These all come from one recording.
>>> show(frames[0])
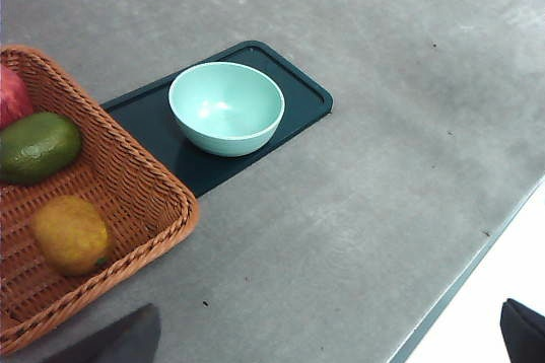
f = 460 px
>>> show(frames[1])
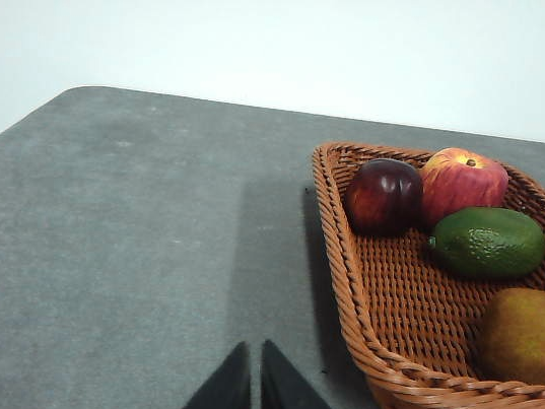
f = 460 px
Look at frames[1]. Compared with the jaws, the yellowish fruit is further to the right in the image.
